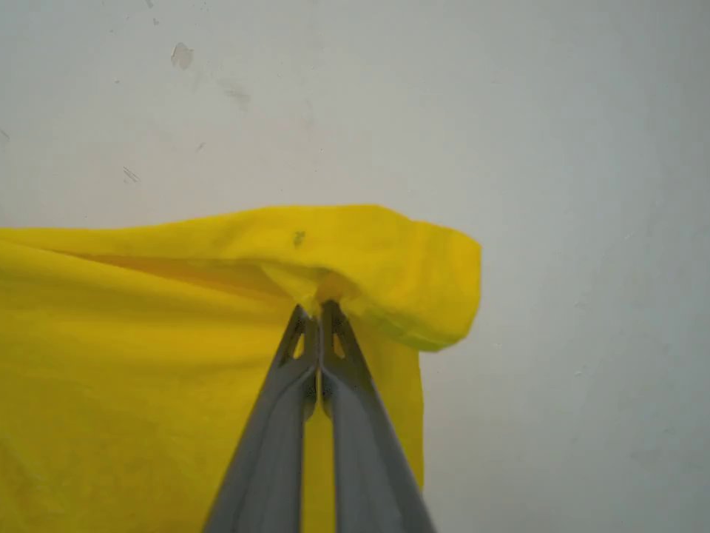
how far away is the surface at <575, 394> from the surface at <225, 163> 34.9 centimeters
how far away is the surface at <178, 135> from the surface at <0, 77> 18.1 centimeters
how far away is the surface at <569, 61> from the surface at <674, 292> 20.1 centimeters
Depth to the surface at <0, 77>, please. 29.0 centimeters
What is the depth value of the surface at <569, 61>? 27.6 centimeters
What's the camera's distance to the surface at <225, 163>? 30.2 centimeters
